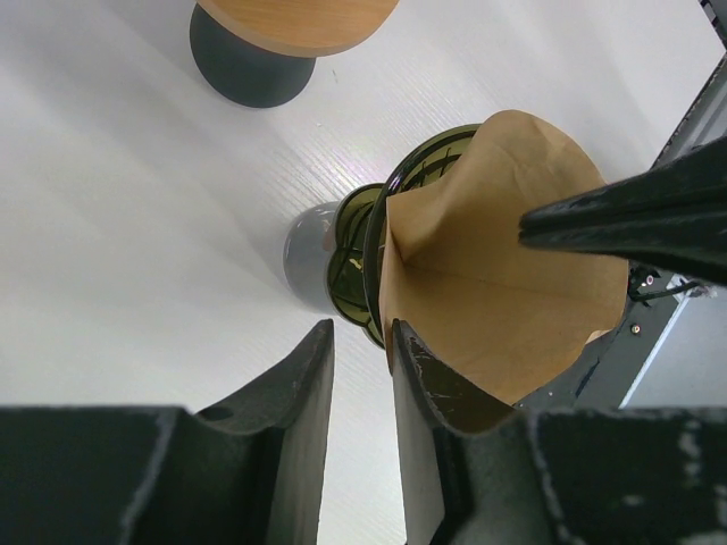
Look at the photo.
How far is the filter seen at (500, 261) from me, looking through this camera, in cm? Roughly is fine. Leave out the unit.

18

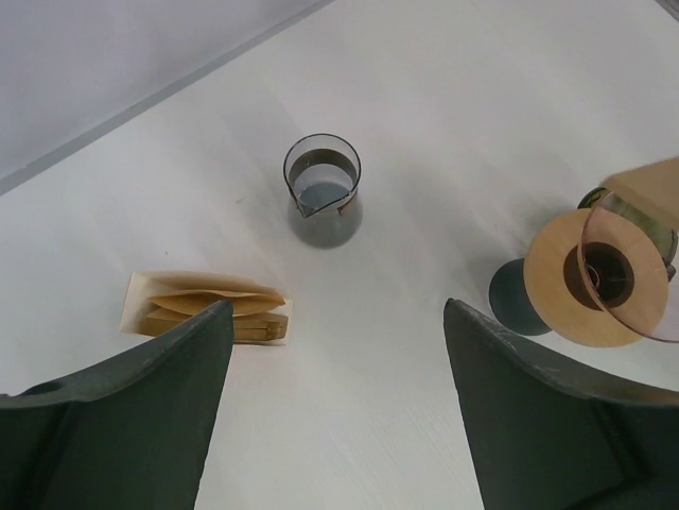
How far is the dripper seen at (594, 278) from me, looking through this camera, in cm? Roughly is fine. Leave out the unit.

35

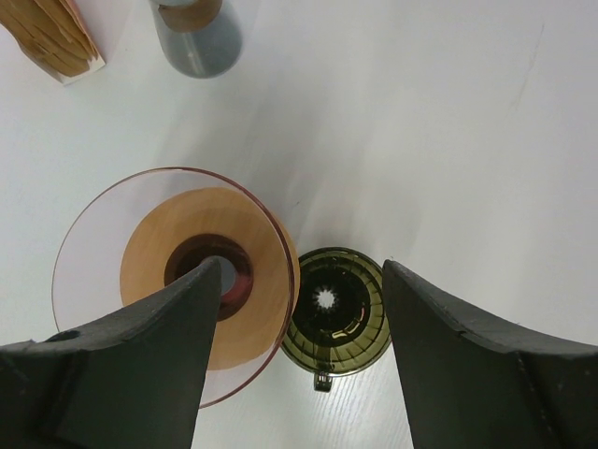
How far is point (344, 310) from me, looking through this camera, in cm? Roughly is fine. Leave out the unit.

36

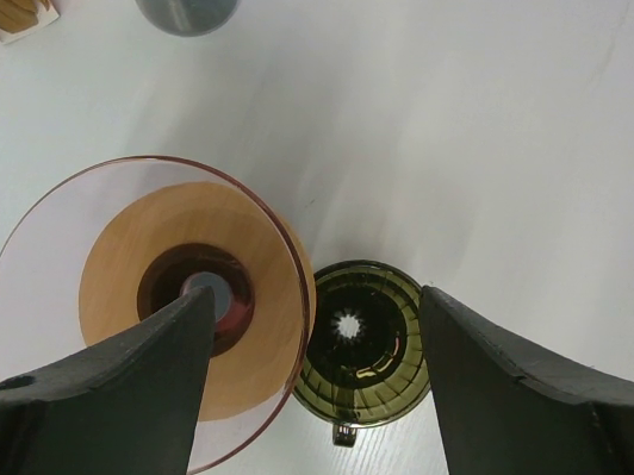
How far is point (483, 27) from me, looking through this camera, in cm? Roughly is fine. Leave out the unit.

40

